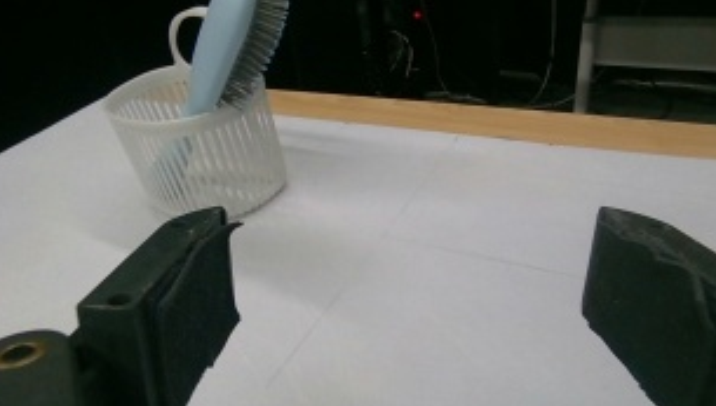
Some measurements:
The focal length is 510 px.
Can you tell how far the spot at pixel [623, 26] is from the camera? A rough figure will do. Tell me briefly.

The spot at pixel [623, 26] sits about 151 cm away.

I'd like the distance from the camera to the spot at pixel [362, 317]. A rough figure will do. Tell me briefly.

It's roughly 30 cm from the lens.

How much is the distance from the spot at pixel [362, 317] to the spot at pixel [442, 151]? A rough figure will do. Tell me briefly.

Close to 20 cm.

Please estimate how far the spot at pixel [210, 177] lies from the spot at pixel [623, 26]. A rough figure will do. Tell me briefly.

Roughly 153 cm in a straight line.

